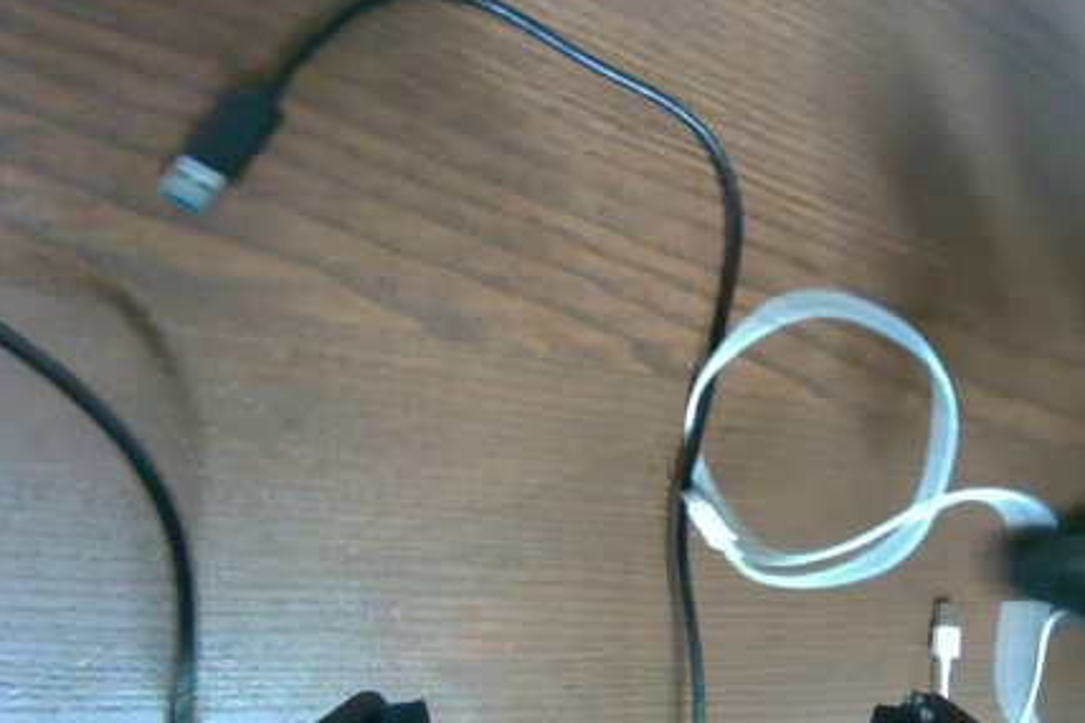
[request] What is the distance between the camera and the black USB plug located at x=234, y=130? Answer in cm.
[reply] Roughly 24.2 cm.
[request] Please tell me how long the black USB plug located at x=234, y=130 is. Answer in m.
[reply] Roughly 0.045 m.
